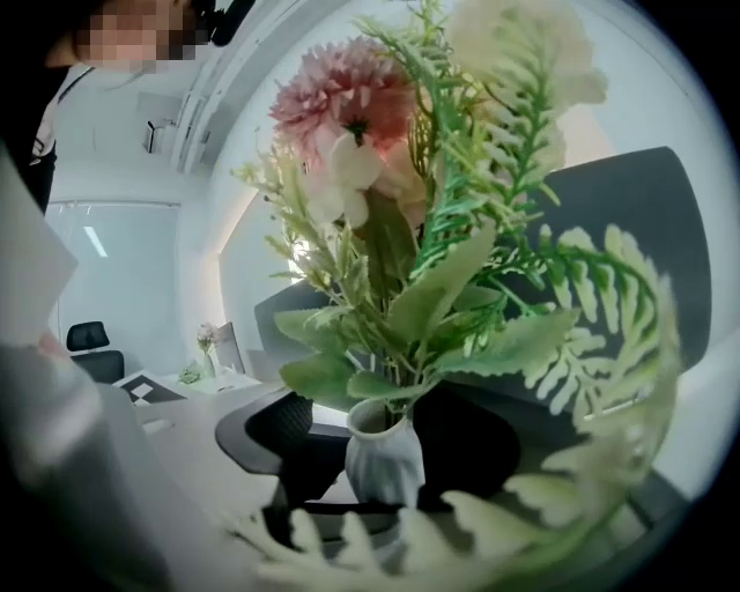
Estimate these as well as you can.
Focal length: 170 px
Prompt: I want to know how far the surface at 222,317 is from the camera. Report lengths in inches.
Response: About 52 inches

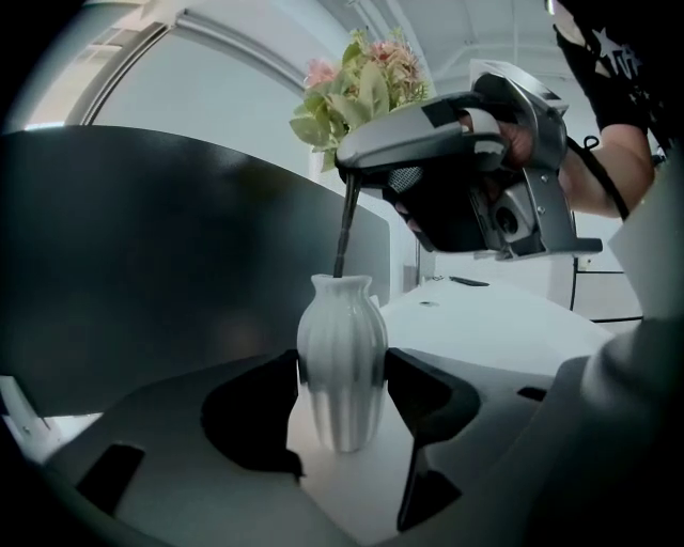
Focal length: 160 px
Prompt: I want to know how far the white ribbed vase at 340,342 is from the camera. Report lengths in inches.
Response: About 3 inches

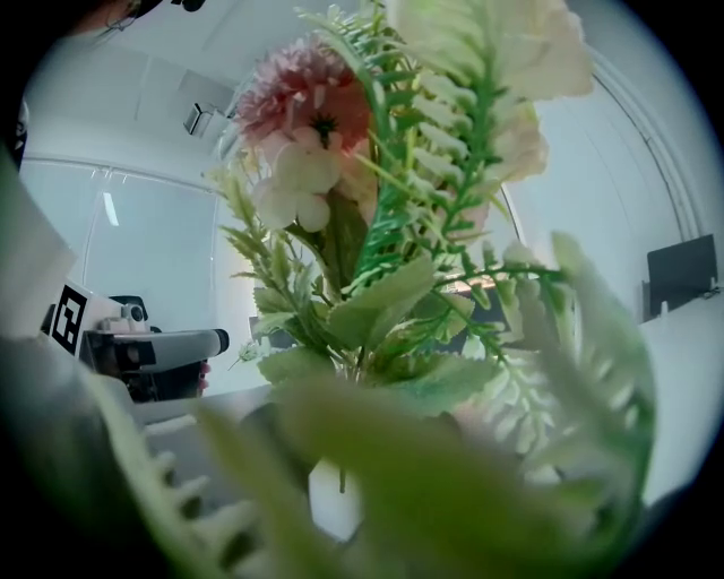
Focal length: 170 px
Prompt: I want to know how far the surface at 206,314 is from the camera. Report lengths in inches.
Response: About 48 inches

